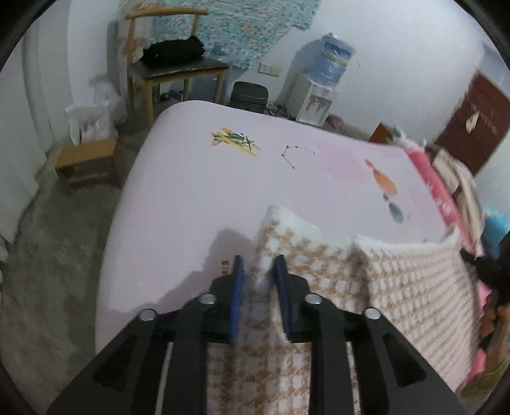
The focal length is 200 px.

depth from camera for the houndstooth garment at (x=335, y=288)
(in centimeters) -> 14.7 centimetres
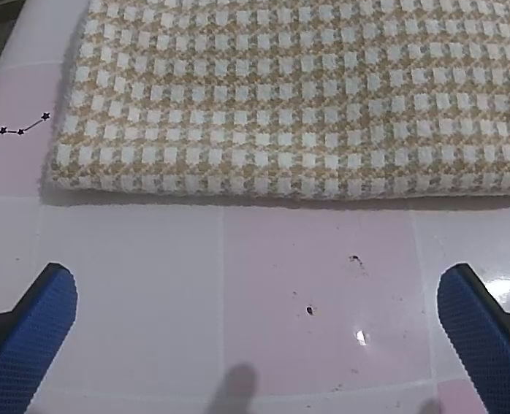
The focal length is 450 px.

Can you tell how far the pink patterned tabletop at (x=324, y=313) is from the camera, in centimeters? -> 20.1 centimetres
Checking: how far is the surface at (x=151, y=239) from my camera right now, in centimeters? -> 21.6 centimetres
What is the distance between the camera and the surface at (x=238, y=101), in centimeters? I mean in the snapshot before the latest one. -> 102.5 centimetres
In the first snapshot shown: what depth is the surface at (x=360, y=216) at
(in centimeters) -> 23.7 centimetres
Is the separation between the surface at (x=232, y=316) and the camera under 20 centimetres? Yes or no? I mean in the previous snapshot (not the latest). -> yes
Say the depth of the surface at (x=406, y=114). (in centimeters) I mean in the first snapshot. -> 133.2 centimetres
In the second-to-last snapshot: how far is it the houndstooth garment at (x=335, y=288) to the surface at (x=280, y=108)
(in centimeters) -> 153.6 centimetres
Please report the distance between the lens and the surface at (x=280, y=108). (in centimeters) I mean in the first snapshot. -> 138.0 centimetres
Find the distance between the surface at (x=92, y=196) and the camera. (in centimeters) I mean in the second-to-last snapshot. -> 59.5 centimetres
